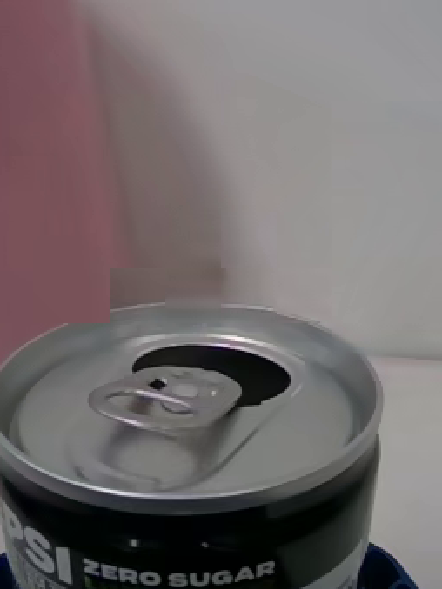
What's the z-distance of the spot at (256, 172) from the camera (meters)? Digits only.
0.355
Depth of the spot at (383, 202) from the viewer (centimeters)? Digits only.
34.5
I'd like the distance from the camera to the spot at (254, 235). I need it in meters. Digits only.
0.373
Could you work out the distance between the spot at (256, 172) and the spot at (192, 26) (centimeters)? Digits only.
7.7
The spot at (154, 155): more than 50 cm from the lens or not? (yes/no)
No
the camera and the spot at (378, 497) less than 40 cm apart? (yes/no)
Yes
